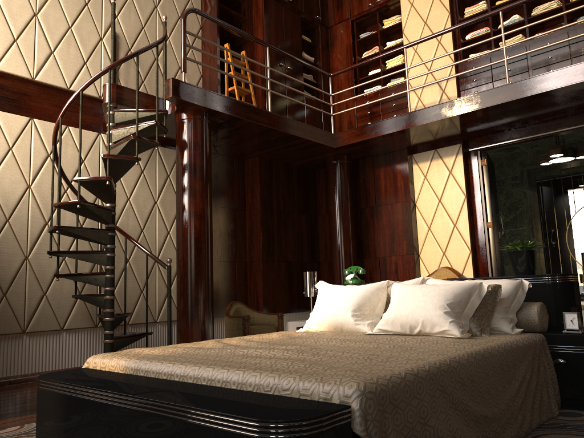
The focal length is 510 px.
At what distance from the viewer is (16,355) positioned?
3.94 m

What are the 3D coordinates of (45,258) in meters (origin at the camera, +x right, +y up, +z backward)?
(-2.03, -0.33, -4.18)

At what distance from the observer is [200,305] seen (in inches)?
163

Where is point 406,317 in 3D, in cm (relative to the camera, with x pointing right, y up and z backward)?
(56, -48, -245)

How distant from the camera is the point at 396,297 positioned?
8.44 feet

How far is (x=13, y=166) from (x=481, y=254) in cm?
452

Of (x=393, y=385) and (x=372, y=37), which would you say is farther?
(x=372, y=37)

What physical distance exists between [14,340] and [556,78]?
485cm

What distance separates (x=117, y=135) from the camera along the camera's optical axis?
4114 millimetres

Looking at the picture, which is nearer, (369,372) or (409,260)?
(369,372)

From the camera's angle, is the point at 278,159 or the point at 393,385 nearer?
the point at 393,385

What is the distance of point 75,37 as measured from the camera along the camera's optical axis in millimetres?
4628

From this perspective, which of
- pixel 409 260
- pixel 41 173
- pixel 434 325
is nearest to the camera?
pixel 434 325

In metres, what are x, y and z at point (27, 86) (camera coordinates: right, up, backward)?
(-2.27, 1.13, -4.34)

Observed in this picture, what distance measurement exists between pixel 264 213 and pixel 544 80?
311cm

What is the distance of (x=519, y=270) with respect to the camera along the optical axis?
115 inches

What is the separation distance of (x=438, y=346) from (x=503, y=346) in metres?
0.27

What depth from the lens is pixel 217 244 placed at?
557cm

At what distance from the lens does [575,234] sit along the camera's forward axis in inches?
252

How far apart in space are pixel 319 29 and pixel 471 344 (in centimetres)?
567

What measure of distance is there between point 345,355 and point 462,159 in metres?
4.17

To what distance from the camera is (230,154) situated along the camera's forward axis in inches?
227

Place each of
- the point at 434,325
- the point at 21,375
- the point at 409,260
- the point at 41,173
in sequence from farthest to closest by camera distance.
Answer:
the point at 409,260
the point at 41,173
the point at 21,375
the point at 434,325
